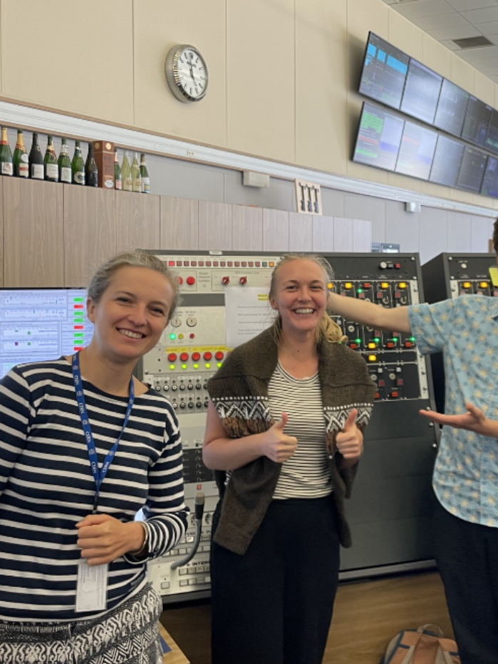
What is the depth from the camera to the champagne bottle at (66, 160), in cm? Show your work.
Opposite edges: (64, 138), (66, 183)
Actual size across the view ≈ 24.0 cm
Size in the image = sqrt((66 - 64)^2 + (183 - 138)^2) = 45 px
Focal length ≈ 800 px
Distance = focal length * actual size / size in the image = 800 * 24.0 / 45 = 426.7 cm
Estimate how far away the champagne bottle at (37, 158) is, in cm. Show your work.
Opposite edges: (35, 132), (37, 179)
Actual size across the view ≈ 25.1 cm
Size in the image = sqrt((37 - 35)^2 + (179 - 132)^2) = 47 px
Distance = focal length * actual size / size in the image = 800 * 25.1 / 47 = 427.2 cm
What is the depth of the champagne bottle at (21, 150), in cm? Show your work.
Opposite edges: (19, 129), (22, 177)
Actual size across the view ≈ 24.4 cm
Size in the image = sqrt((22 - 19)^2 + (177 - 129)^2) = 48 px
Distance = focal length * actual size / size in the image = 800 * 24.4 / 48 = 406.7 cm
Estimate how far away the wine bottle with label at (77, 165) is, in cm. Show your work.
Opposite edges: (76, 140), (78, 184)
Actual size across the view ≈ 24.1 cm
Size in the image = sqrt((78 - 76)^2 + (184 - 140)^2) = 44 px
Distance = focal length * actual size / size in the image = 800 * 24.1 / 44 = 438.2 cm
